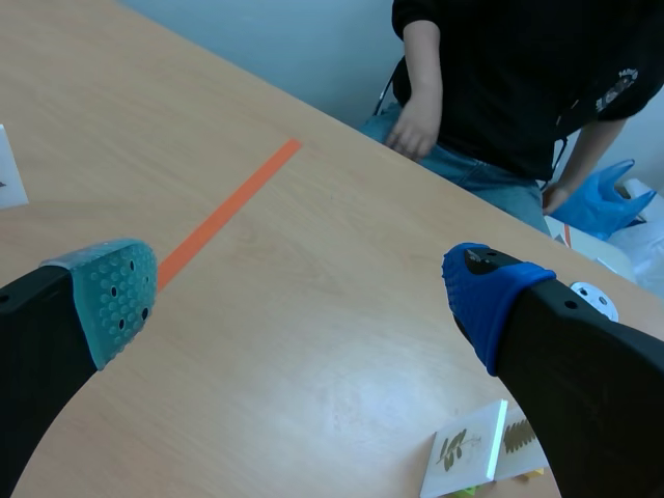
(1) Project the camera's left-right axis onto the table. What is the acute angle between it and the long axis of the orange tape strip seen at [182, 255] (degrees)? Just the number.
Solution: 64
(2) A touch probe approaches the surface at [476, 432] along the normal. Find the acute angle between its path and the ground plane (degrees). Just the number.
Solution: 4
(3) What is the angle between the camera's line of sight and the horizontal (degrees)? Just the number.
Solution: 50
